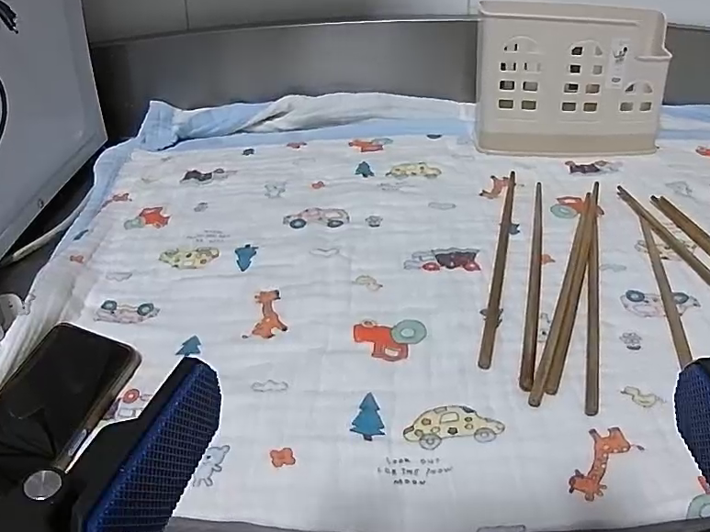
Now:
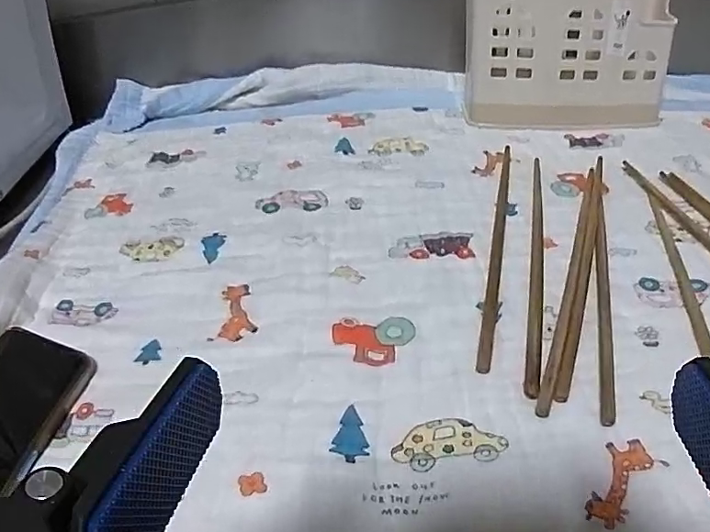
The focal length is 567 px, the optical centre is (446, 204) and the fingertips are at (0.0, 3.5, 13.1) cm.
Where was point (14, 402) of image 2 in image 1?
[54, 392]
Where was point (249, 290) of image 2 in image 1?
[279, 295]
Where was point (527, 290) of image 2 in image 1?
[525, 299]
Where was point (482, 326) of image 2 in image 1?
[485, 329]
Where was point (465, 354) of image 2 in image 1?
[469, 353]
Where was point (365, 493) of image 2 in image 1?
[380, 466]
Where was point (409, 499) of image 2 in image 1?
[417, 471]
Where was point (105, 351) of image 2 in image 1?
[148, 345]
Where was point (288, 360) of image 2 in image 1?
[314, 355]
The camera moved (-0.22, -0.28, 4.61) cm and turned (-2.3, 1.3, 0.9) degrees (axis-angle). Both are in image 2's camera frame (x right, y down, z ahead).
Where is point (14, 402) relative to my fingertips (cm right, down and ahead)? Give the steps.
Match in image 1: (54, 392)
Lens distortion: too large to triangulate
Depth by eye ≈ 22.4 cm
Right of the camera ≈ -23.2 cm
Down from the camera ≈ 10.6 cm
From the fingertips = (right, down, depth) - fingertips = (-23.2, 10.6, 22.4) - (0.0, 3.5, 13.1) = (-23.2, 7.1, 9.3) cm
Between the fingers? no
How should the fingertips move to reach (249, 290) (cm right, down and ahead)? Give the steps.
Match in image 1: (279, 295)
Lens distortion: too large to triangulate
Depth by eye ≈ 32.6 cm
Right of the camera ≈ -12.0 cm
Down from the camera ≈ 5.2 cm
From the fingertips = (right, down, depth) - fingertips = (-12.0, 5.2, 32.6) - (0.0, 3.5, 13.1) = (-12.0, 1.7, 19.5) cm
Between the fingers? no
